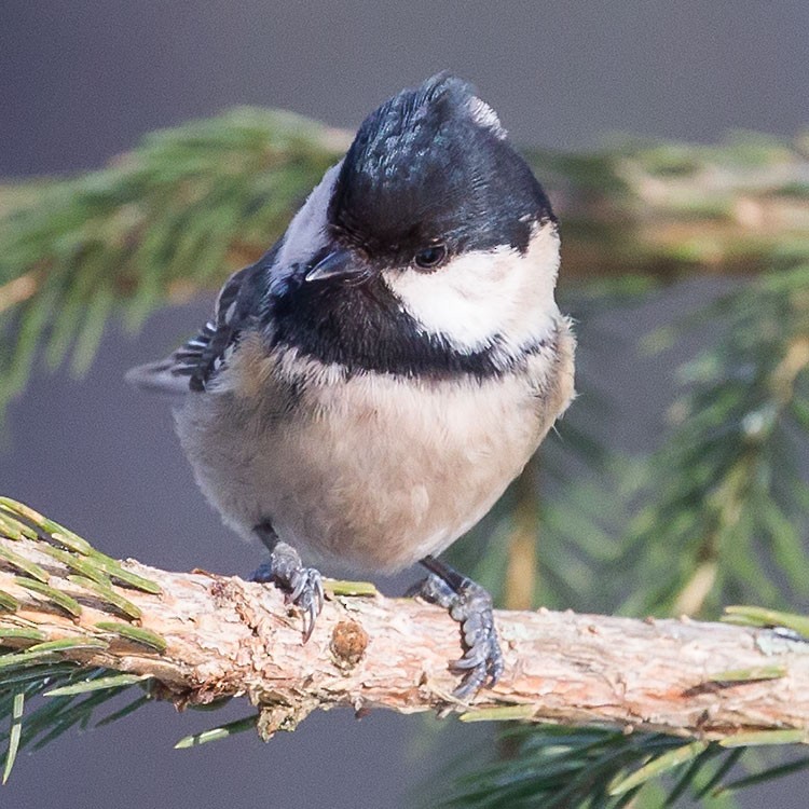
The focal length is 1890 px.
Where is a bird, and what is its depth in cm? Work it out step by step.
Pixel: (386, 360)
Edges: (304, 641), (464, 84)
Apparent size = √((464 - 304)² + (641 - 84)²) = 580 px
Actual size ≈ 6.9 cm
Distance = focal length · actual size / apparent size = 1890 · 6.9 / 580 = 22.5 cm
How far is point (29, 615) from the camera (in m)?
0.170
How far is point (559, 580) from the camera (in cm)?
24.7
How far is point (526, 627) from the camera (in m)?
0.200
